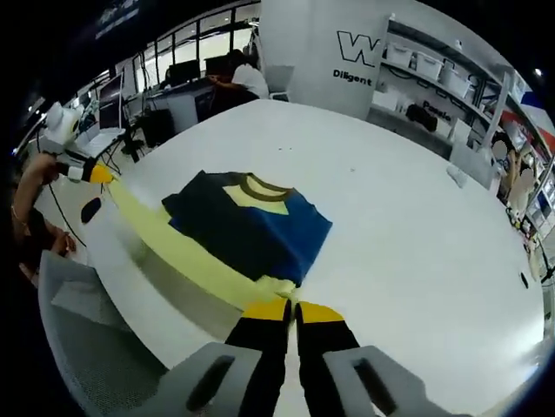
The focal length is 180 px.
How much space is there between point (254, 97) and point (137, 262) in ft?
6.648

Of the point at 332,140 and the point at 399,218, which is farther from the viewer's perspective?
the point at 332,140

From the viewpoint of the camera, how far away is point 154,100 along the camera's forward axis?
1827 mm

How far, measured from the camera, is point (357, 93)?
77.05 inches

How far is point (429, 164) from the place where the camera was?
1.945ft

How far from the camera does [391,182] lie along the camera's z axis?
46.5 centimetres

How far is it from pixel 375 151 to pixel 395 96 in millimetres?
1576

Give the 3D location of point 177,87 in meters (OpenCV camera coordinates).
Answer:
(-1.532, -1.846, 2.032)

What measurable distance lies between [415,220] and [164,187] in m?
0.653

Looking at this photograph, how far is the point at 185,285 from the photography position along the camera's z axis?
25.4cm

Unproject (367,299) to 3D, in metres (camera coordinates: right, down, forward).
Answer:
(0.144, 0.146, 0.244)

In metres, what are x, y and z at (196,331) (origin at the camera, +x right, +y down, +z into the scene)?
(-0.123, 0.176, 0.205)

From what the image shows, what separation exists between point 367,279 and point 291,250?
0.142 m

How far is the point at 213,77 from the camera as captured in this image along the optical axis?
5.544ft

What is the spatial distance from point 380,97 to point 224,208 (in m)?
1.954

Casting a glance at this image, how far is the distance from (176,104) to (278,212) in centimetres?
232.6

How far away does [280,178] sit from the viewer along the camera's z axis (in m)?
0.445

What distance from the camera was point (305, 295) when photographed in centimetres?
25.4

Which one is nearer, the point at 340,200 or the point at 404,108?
the point at 340,200

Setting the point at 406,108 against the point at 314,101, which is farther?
the point at 314,101

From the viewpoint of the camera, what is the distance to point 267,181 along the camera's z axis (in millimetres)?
436

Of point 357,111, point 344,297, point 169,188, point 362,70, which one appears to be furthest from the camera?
point 357,111

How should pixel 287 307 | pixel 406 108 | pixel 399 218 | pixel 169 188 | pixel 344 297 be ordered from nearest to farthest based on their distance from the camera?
pixel 287 307
pixel 344 297
pixel 399 218
pixel 169 188
pixel 406 108
